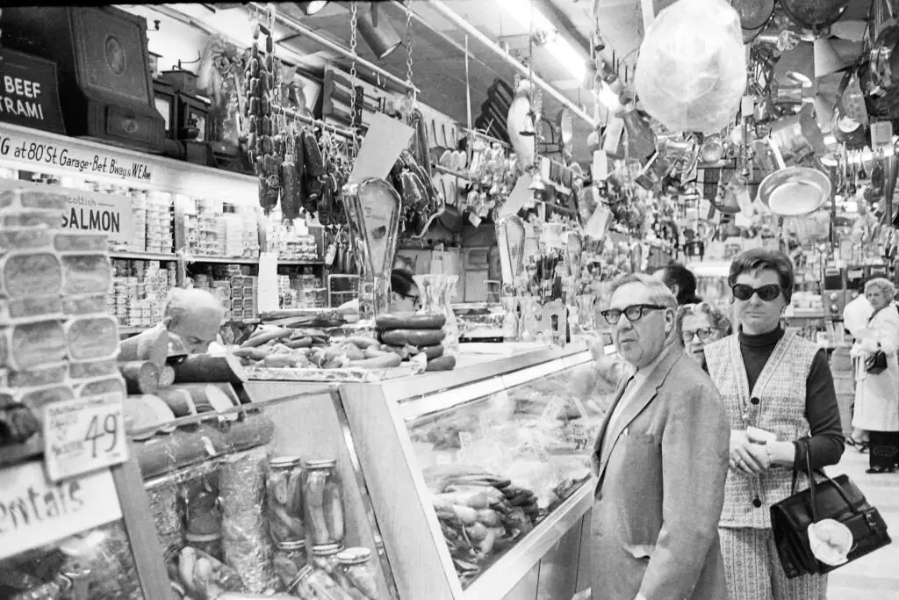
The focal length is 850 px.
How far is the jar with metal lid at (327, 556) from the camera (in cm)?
183.3
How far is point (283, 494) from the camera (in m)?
1.862
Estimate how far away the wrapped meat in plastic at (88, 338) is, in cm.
101.5
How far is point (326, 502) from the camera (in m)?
1.861
